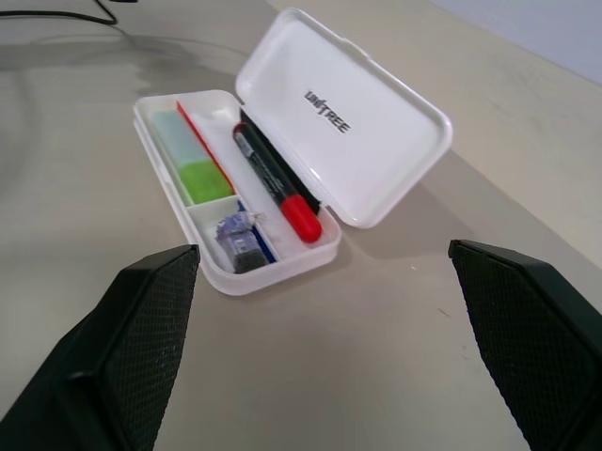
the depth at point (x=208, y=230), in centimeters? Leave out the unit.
24.2
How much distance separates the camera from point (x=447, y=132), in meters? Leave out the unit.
0.204
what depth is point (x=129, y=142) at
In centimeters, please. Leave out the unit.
29.7
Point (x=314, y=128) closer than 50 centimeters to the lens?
yes
